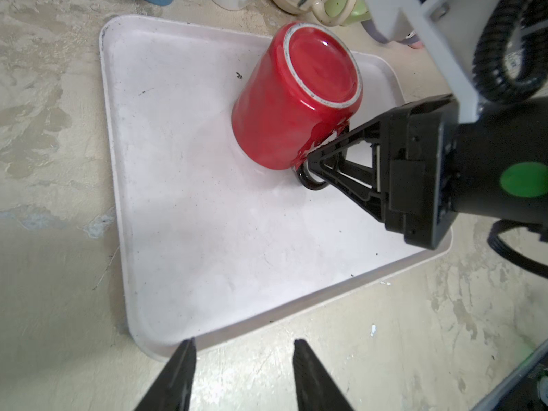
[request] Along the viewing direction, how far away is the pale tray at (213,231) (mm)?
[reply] 182
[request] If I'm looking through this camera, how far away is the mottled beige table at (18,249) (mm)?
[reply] 128
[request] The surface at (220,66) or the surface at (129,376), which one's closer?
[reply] surface at (129,376)
